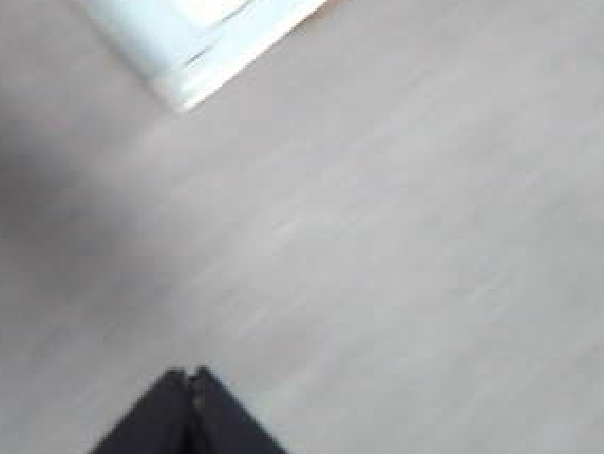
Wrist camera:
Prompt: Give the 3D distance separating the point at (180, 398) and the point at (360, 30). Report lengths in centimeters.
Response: about 35.8 cm

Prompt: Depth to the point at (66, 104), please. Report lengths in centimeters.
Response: about 43.1 cm

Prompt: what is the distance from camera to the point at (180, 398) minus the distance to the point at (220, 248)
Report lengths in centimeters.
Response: about -29.6 cm

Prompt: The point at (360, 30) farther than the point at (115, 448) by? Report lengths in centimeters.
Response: about 35.2 cm

